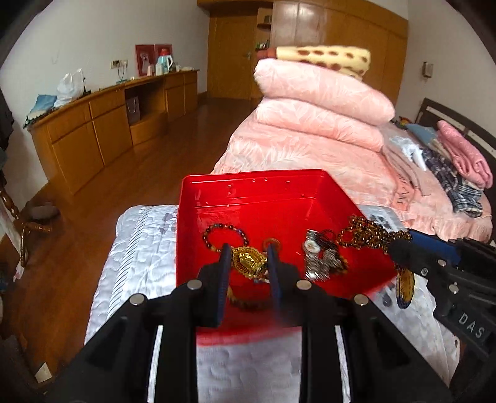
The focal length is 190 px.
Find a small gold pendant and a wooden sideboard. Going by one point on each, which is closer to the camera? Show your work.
Small gold pendant: at (248, 260), depth ≈ 12.3 cm
Wooden sideboard: at (104, 136), depth ≈ 108.2 cm
Compare the depths: 12.3 < 108.2
Closer: small gold pendant
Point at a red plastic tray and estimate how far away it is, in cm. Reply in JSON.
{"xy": [279, 205], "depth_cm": 34.0}
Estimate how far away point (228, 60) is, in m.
2.929
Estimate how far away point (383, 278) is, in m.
0.170
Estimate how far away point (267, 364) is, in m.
0.150
